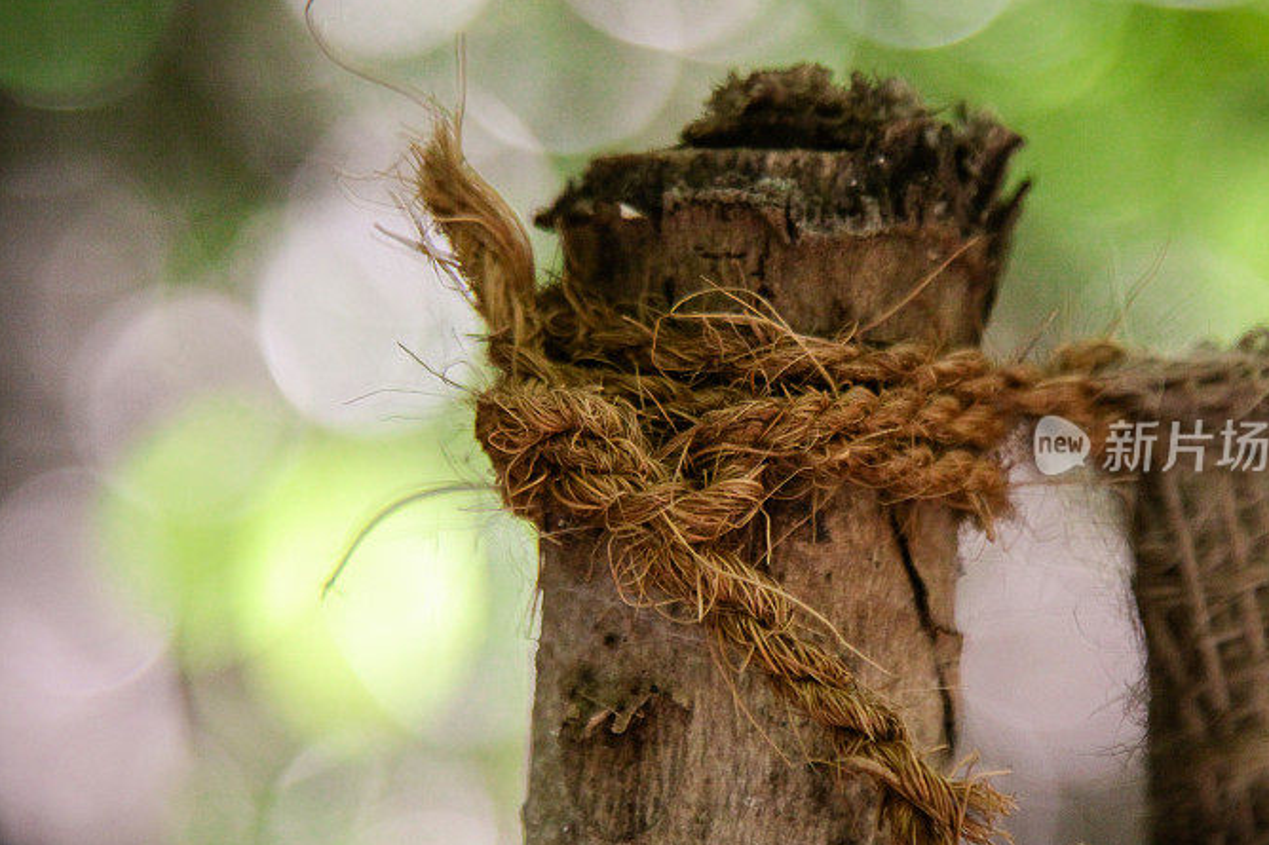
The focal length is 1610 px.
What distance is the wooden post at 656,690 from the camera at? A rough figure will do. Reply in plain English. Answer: Seen from the camera, the wooden post at 656,690 lies at a depth of 18 centimeters.
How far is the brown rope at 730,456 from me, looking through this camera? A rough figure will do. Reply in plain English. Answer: From the viewpoint of this photo, the brown rope at 730,456 is 18 centimeters away.
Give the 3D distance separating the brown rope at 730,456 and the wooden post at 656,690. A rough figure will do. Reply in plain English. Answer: The brown rope at 730,456 and the wooden post at 656,690 are 3 centimeters apart.
